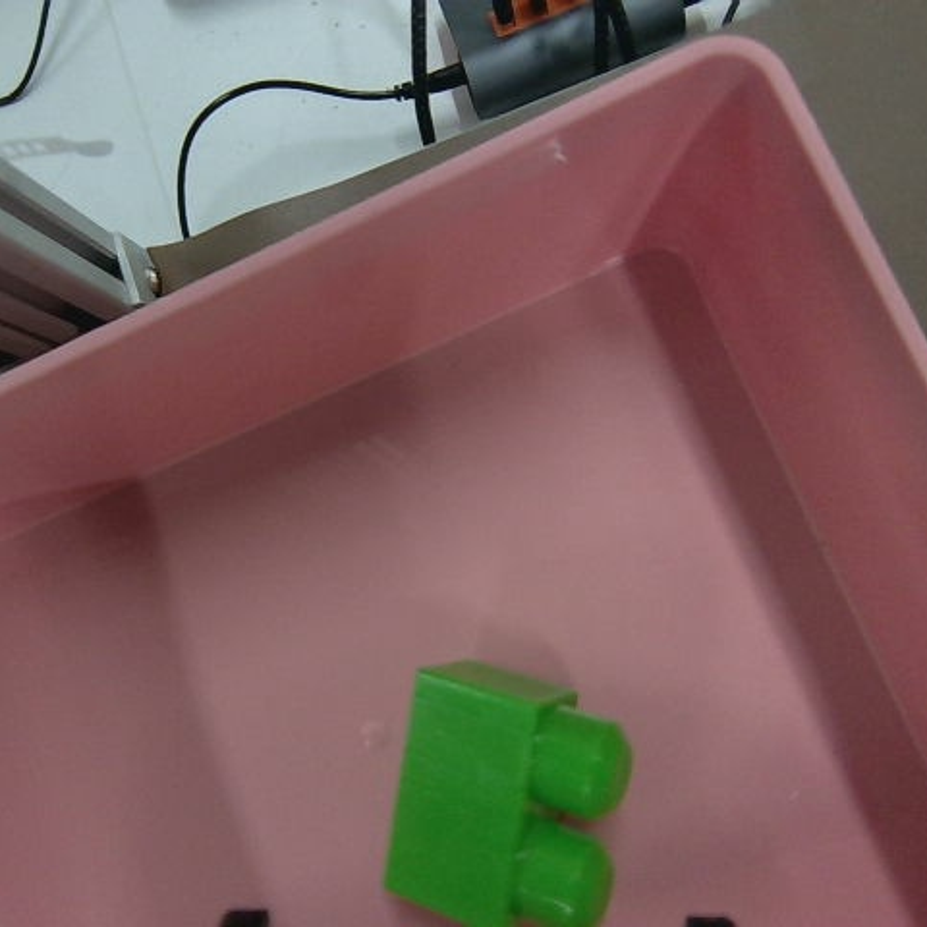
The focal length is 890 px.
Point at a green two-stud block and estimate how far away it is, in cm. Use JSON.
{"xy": [505, 758], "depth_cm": 24.7}
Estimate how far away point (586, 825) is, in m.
0.27
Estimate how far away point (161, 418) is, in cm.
26.6
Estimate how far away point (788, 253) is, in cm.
21.1
